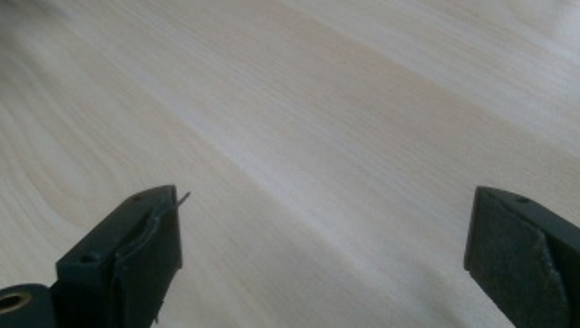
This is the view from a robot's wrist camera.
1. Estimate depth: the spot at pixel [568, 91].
It's about 15.1 cm away.
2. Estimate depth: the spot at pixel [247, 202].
It's about 14.3 cm away.
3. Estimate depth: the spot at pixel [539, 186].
It's about 13.3 cm away.
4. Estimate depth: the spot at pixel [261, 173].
It's about 14.8 cm away.
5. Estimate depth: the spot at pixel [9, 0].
It's about 22.6 cm away.
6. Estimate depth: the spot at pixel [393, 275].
It's about 12.3 cm away.
